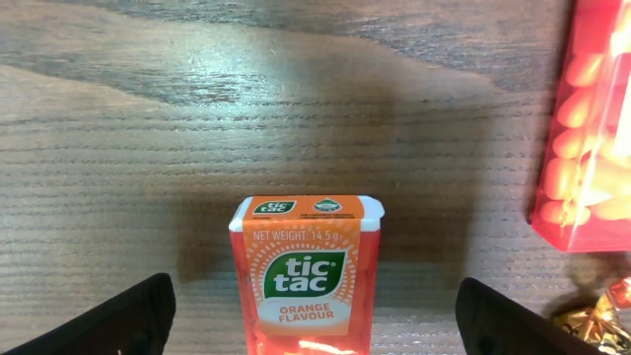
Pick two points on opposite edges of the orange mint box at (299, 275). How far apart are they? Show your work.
Physical size ≈ 3.7 cm
Endpoints: (238, 275), (375, 275)
Apparent size = 375 - 238 = 137 px
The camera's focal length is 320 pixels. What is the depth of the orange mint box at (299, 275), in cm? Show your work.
Distance from the camera = focal length × physical size / apparent size = 320 × 3.7 / 137 = 8.6 cm
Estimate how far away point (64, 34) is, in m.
0.081
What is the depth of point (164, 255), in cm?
10.2
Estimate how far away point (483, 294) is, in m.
0.081
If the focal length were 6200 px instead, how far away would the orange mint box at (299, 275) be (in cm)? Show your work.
Distance from the camera = focal length × physical size / apparent size = 6200 × 3.7 / 137 = 167.4 cm
